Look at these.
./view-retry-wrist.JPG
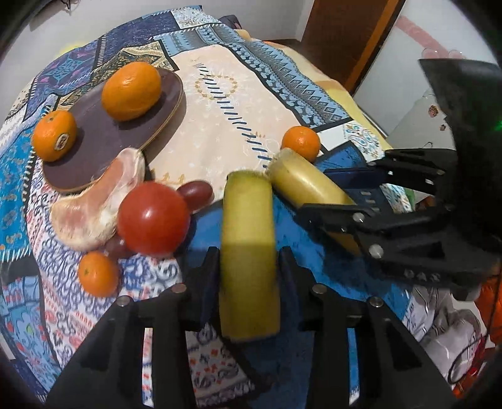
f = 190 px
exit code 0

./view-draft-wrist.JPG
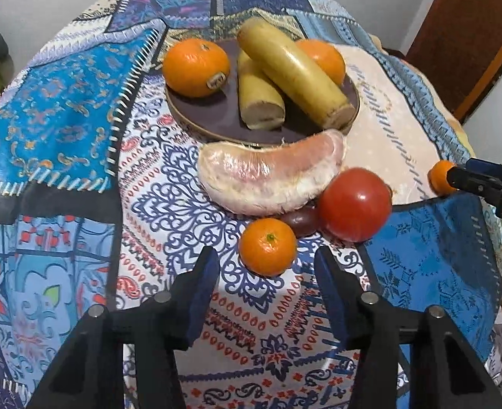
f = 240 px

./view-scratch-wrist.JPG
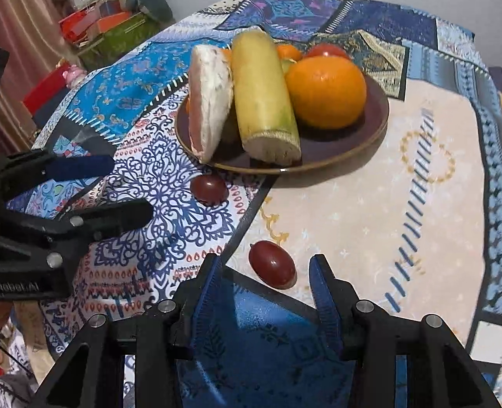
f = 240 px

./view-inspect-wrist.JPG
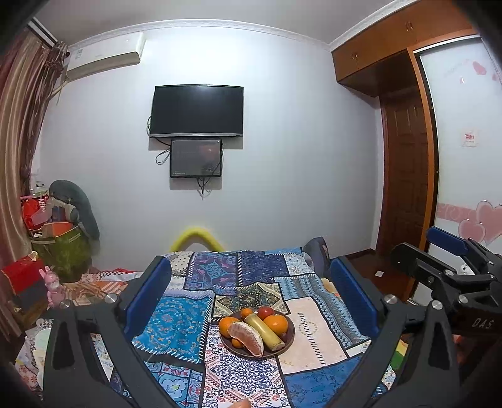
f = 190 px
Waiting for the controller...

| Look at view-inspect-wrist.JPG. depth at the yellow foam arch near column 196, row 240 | 1486 millimetres |
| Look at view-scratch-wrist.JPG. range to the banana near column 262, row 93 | 132 millimetres |
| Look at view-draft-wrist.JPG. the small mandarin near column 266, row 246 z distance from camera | 127 millimetres |
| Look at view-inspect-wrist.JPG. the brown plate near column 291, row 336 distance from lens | 387 millimetres |
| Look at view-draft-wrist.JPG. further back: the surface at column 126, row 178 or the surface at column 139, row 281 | the surface at column 126, row 178 |
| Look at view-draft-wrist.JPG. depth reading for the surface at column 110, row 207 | 152 millimetres |
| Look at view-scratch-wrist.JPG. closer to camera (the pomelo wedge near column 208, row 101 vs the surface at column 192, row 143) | the pomelo wedge near column 208, row 101 |
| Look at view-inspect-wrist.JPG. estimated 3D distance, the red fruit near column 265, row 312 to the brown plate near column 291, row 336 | 101 millimetres |
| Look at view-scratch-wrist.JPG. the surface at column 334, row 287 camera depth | 88 millimetres |
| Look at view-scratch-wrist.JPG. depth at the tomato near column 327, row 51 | 180 millimetres |
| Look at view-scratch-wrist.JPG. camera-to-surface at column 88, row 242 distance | 91 millimetres |
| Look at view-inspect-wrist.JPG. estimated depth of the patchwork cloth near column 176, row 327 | 399 millimetres |
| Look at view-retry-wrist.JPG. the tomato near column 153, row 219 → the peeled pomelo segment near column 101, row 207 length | 53 millimetres |
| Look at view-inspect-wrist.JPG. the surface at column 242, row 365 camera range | 316 millimetres |
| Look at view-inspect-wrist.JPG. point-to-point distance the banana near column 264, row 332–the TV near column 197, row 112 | 1418 millimetres |
